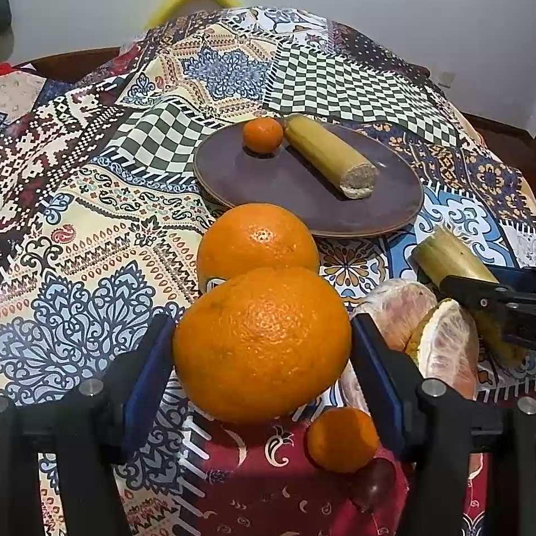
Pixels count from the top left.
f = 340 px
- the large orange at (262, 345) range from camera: 9.1 cm.
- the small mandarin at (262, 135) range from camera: 29.8 cm.
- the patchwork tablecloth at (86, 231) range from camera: 20.5 cm.
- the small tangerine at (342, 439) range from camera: 12.7 cm.
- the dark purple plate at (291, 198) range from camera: 26.6 cm.
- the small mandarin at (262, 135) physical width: 3.8 cm.
